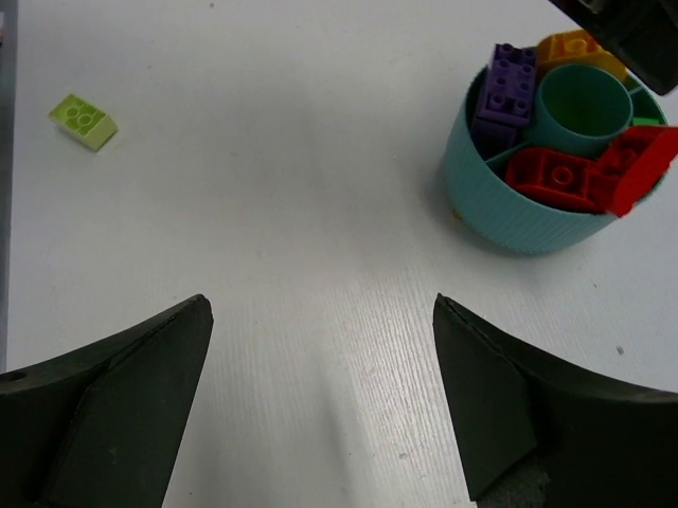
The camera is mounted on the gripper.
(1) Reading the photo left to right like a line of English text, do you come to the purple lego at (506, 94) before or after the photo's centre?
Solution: After
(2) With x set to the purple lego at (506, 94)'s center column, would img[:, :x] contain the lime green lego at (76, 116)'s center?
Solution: Yes
